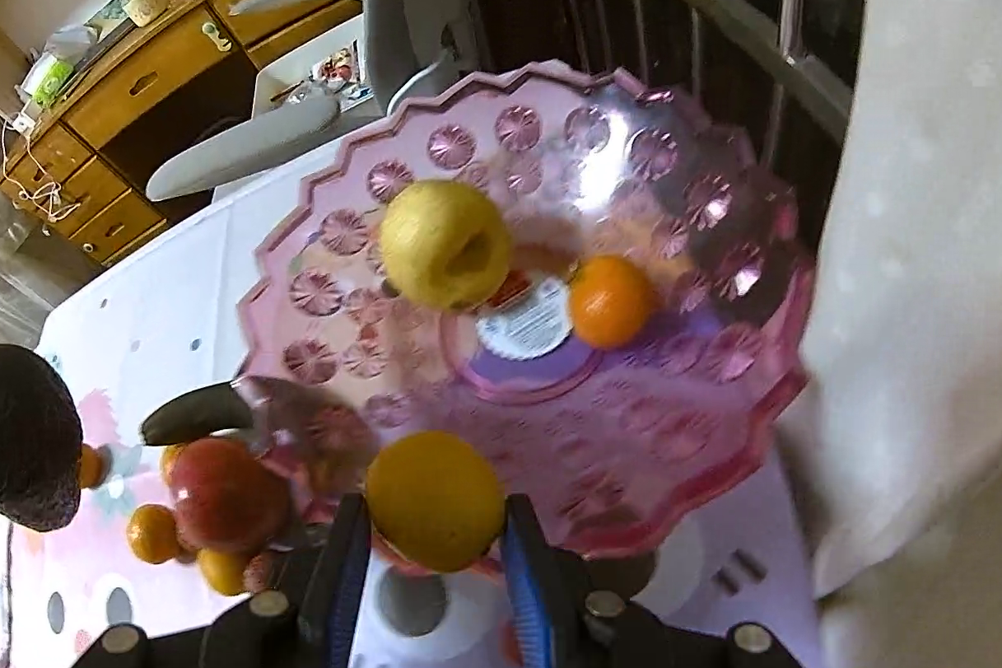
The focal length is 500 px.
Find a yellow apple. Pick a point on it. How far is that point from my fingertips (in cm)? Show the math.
Where the fingertips would meet: at (438, 515), depth ~ 12.9 cm
Yellow apple: at (445, 243), depth ~ 23.3 cm
Ahead = object depth - fingertip depth = 23.3 - 12.9 = 10.4 cm
Right of the fingertips ~ 0.4 cm
Down from the fingertips ~ -10.0 cm
Total distance = sqrt(ahead**2 + right**2 + down**2) = sqrt(10.4**2 + 0.4**2 + (-10.0)**2) = 14.4 cm
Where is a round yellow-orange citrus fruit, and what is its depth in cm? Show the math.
Pixel: (435, 500)
Edges: (418, 432), (454, 572)
Span in pixels = sqrt((454 - 418)**2 + (572 - 432)**2) = 145 px
Real span ~ 3.4 cm
Distance from the camera = focal length * real span / span in pixels = 500 * 3.4 / 145 = 11.7 cm
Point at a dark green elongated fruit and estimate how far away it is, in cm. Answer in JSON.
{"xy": [198, 424], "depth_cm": 28.0}
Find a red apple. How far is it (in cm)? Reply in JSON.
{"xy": [223, 494], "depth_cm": 23.0}
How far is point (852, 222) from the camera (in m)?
0.109
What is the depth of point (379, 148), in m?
0.289
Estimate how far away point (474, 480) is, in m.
0.110
